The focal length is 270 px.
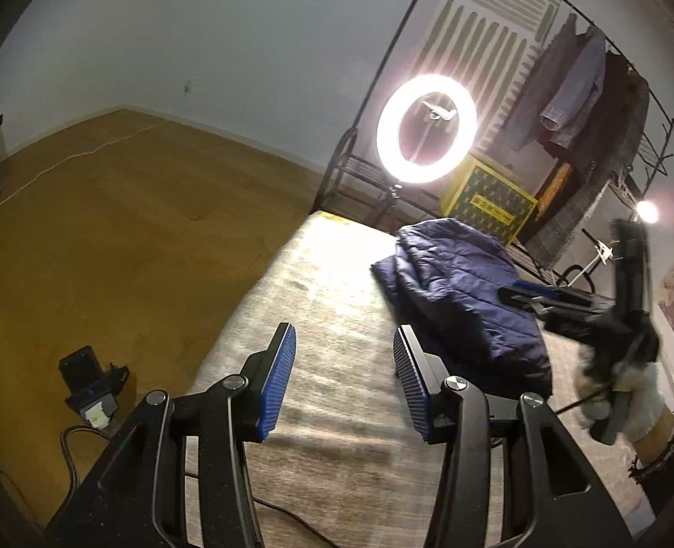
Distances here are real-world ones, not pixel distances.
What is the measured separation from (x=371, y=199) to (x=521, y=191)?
0.697 m

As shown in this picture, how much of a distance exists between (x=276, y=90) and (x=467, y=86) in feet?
3.384

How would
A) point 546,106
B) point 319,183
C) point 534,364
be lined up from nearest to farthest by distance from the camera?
point 534,364 → point 546,106 → point 319,183

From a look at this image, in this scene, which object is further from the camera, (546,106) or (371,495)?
(546,106)

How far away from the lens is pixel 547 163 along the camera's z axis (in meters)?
0.978

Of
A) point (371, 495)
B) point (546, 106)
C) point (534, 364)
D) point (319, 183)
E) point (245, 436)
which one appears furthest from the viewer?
point (319, 183)

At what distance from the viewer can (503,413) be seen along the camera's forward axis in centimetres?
6.4

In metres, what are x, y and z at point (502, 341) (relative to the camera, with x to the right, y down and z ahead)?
(0.210, 0.088, 0.293)

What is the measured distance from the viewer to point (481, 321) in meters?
0.292

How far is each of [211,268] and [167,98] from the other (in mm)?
1614

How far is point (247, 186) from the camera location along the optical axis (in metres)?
1.124

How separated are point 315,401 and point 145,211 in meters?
0.918

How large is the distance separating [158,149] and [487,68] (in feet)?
5.152

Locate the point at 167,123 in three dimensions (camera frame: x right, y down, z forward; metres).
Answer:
(-1.183, -1.025, 1.396)

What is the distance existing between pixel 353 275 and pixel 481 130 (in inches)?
32.87

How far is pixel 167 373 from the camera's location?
482 millimetres

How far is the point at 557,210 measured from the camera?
0.768m

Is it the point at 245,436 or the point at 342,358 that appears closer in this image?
the point at 245,436

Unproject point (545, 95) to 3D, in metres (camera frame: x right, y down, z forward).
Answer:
(0.632, -0.531, 0.500)

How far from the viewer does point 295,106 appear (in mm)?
1291

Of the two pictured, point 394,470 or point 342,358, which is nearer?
point 394,470

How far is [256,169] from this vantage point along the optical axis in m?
1.270

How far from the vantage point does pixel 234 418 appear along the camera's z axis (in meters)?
0.066
